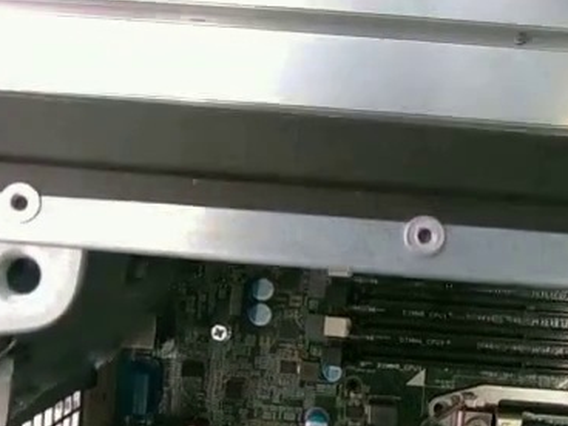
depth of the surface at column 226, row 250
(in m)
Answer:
0.076 metres
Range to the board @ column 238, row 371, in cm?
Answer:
22.3 centimetres
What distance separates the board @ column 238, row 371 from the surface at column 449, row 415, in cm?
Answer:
7.8 centimetres
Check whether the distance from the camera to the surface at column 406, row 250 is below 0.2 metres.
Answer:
yes
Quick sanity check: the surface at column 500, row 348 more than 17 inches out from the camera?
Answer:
no
